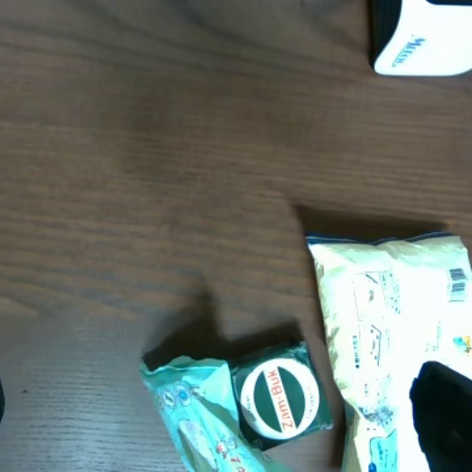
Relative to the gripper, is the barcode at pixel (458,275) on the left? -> Nope
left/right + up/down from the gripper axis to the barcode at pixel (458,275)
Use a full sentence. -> It's 17.7 centimeters right and 8.2 centimeters down in the gripper's frame.
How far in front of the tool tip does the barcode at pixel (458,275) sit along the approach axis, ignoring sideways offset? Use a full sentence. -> In the gripper's forward direction, the gap from the tips to the barcode at pixel (458,275) measures 18.2 centimeters.
